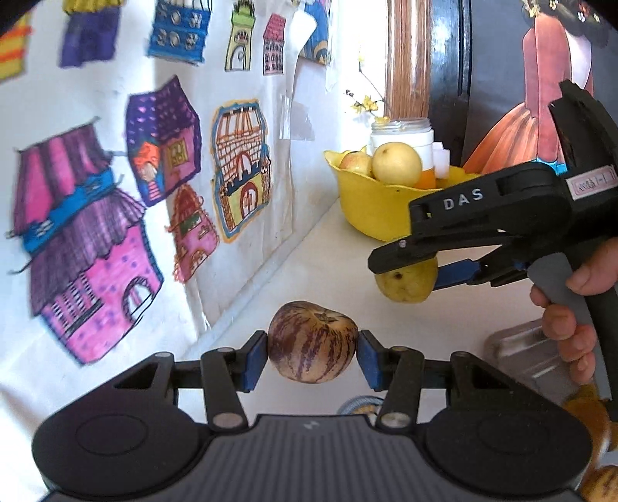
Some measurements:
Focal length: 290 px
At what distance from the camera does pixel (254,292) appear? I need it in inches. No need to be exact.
11 inches

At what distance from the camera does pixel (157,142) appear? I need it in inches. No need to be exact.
5 inches

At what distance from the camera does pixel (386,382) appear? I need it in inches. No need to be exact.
4 inches

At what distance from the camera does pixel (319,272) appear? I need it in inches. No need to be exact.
13 inches

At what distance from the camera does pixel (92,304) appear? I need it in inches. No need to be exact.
4 inches

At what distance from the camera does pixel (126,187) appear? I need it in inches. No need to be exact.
5 inches

